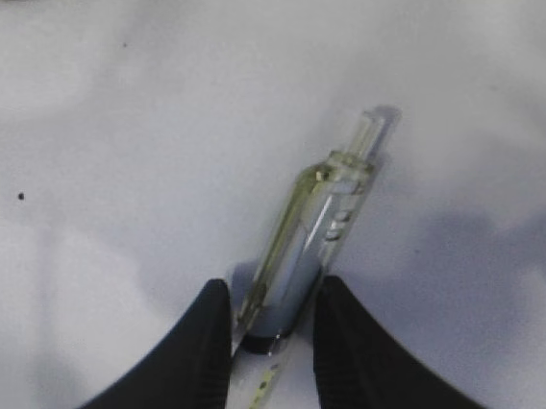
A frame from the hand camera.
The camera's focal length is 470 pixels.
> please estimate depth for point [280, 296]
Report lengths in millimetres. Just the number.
116
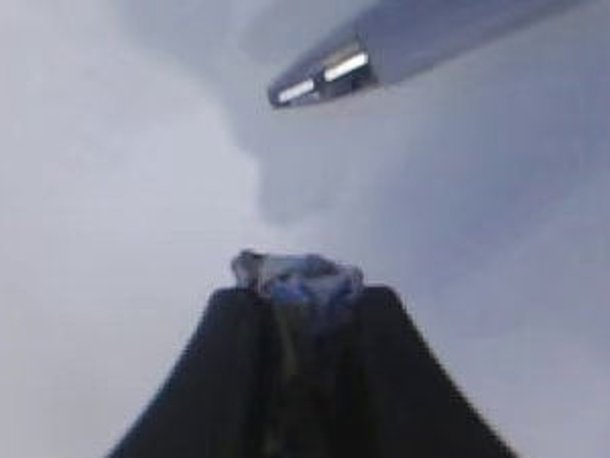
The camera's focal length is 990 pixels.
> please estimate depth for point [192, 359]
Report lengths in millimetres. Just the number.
100
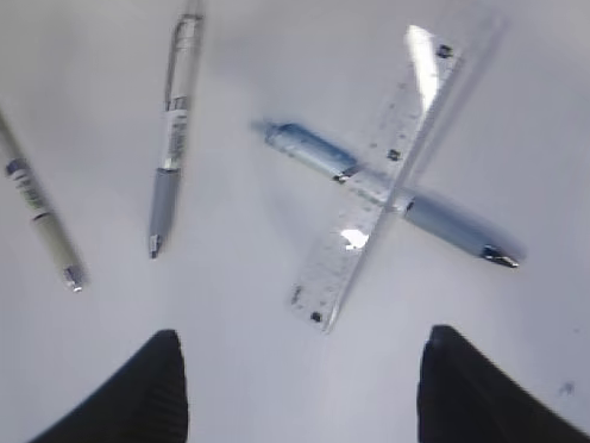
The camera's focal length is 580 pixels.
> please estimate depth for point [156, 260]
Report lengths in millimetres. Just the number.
358
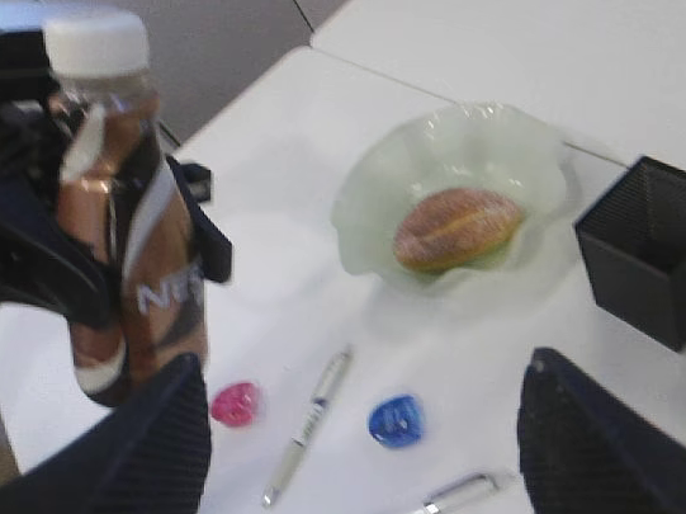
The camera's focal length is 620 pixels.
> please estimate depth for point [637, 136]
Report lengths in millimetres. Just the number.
563
